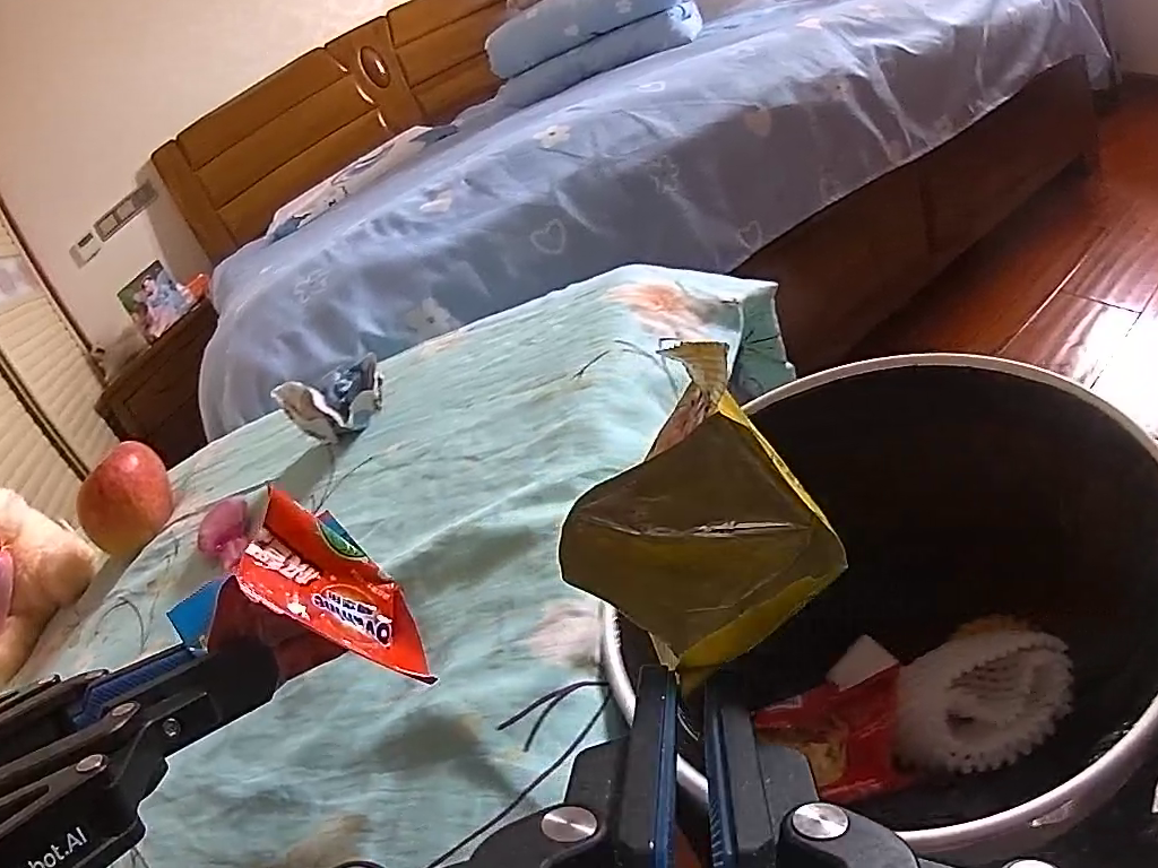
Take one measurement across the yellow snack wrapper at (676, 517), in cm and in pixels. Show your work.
Real size ≈ 4.3 cm
Edges: (570, 581), (778, 456)
Size in pixels = √((778 - 570)² + (581 - 456)²) = 243 px
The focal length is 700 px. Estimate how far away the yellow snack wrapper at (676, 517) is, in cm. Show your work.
Distance = focal length · real size / size in pixels = 700 · 4.3 / 243 = 12.4 cm
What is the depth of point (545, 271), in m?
0.658
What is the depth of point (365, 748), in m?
0.203
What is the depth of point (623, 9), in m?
1.409
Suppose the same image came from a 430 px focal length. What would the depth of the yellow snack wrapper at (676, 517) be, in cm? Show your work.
Distance = focal length · real size / size in pixels = 430 · 4.3 / 243 = 7.6 cm
